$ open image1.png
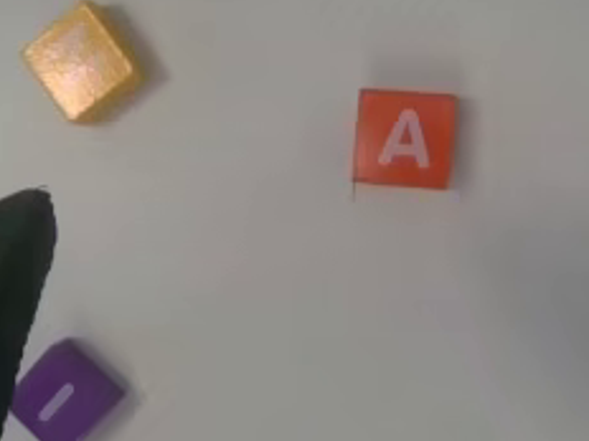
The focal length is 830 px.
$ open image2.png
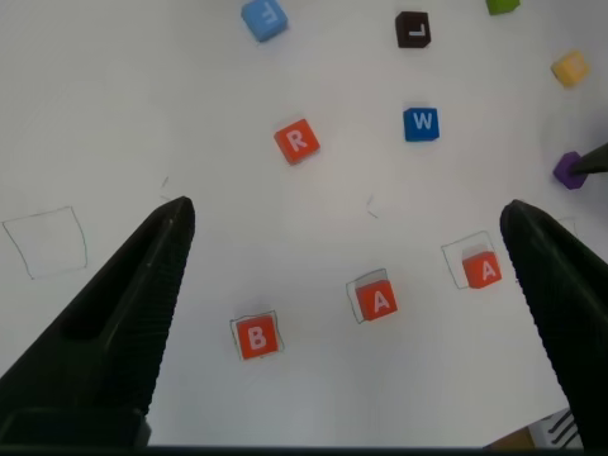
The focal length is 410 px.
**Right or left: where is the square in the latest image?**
left

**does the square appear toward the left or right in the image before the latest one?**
left

